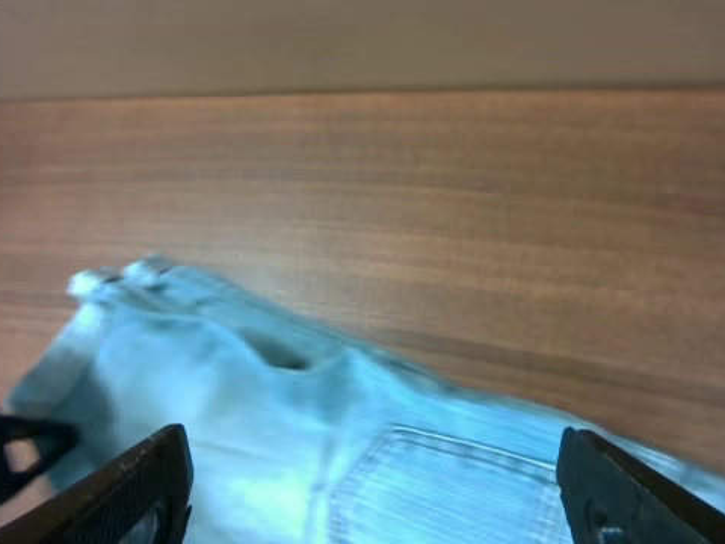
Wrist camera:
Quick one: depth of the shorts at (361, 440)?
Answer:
About 35.7 centimeters.
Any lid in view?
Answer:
No.
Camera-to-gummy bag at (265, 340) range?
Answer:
Not found.
